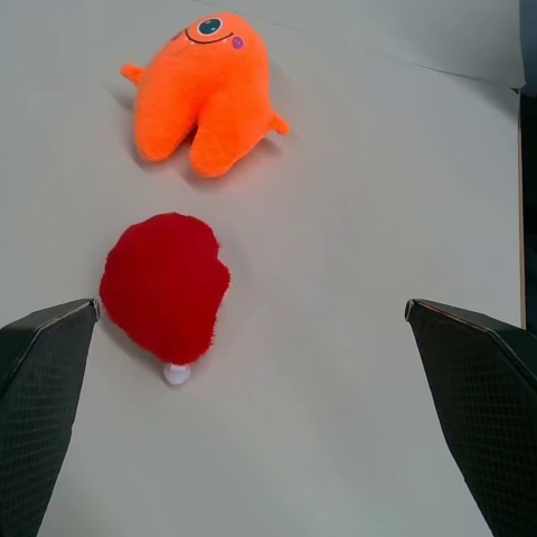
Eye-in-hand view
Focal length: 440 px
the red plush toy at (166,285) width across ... 6.5 centimeters
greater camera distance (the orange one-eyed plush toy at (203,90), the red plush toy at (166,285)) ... the orange one-eyed plush toy
